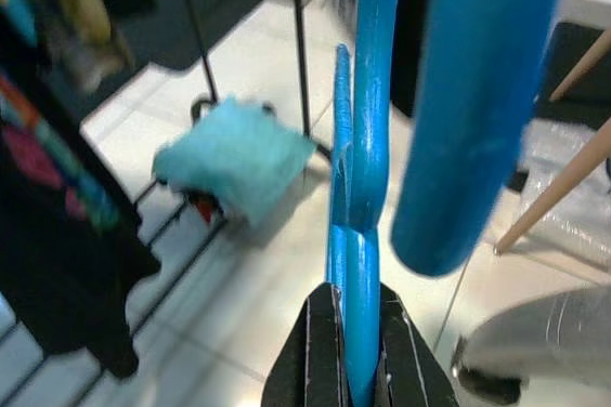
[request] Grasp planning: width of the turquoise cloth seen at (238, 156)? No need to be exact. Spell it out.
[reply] twenty-five centimetres
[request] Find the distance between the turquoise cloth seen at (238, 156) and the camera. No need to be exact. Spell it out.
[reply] ninety-eight centimetres
